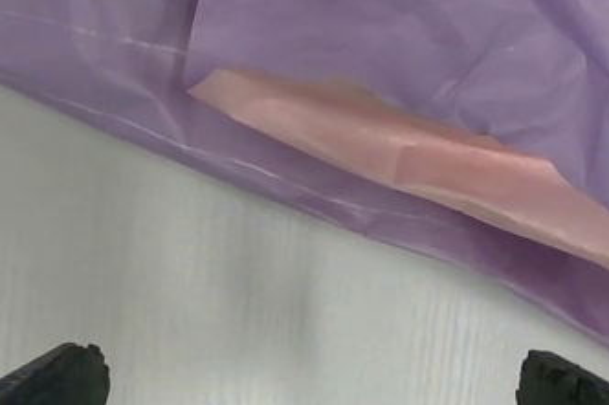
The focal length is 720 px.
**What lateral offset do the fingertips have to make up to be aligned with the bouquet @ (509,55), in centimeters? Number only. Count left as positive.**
-6.8

